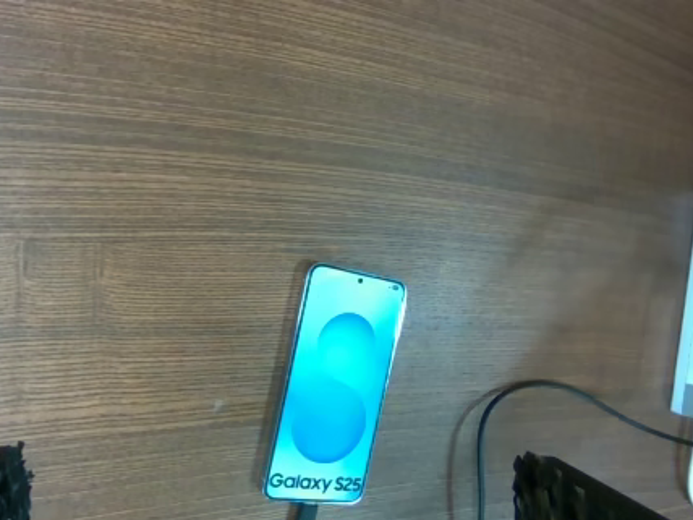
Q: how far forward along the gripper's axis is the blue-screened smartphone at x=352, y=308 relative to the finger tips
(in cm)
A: 21.6 cm
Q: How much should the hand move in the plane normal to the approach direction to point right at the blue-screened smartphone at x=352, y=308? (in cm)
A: 4.3 cm right, 7.9 cm down
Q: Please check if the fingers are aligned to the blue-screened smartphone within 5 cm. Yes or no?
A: no
